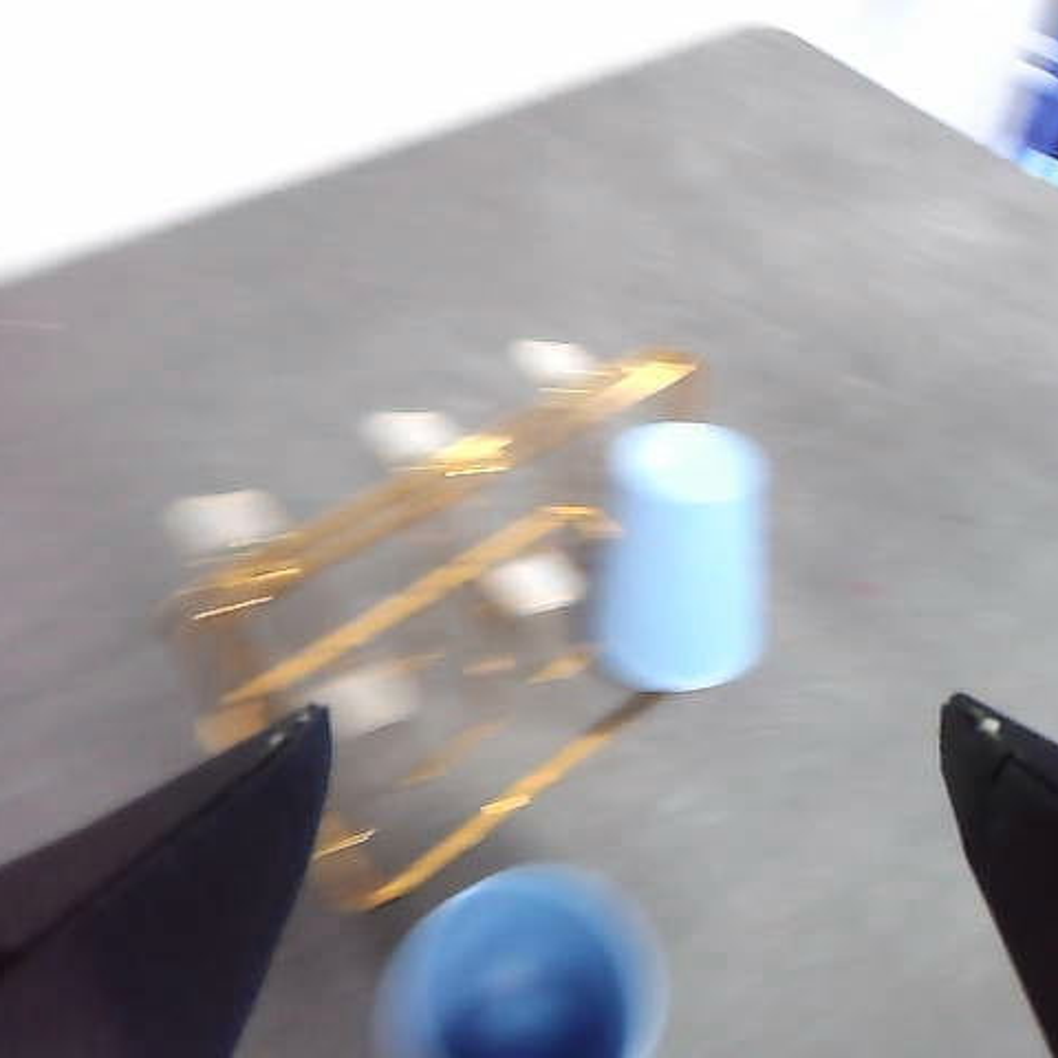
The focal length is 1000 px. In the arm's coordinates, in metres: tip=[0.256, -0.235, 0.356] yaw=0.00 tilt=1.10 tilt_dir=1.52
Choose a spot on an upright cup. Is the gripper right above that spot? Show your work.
Upright cup: at (519, 970)
Going straight down, the gripper lands: below the picture
Offset right in the picture: about -0.021 m
Offset up in the picture: about 0.066 m
Picture right, in the arm's axes = (cos(yaw), sin(yaw)) = (cos(0.00), sin(0.00)) = (1.000, 0.000)
Picture up, in the arm's axes = (-sin(yaw), cos(yaw)) = (0.000, 1.000)
Move = offset right * picture right + offset up * picture up = -0.021 * (1.000, 0.000) + 0.066 * (0.000, 1.000) = (-0.021, 0.066) m
Goal = tip + move = (0.256, -0.235) + (-0.021, 0.066) = (0.235, -0.169) m
Distance to move = sqrt((-0.021)^2 + 0.066^2) = 0.069 m
Lined up (within 0.02 m)? 0.069 >= 0.02, so no
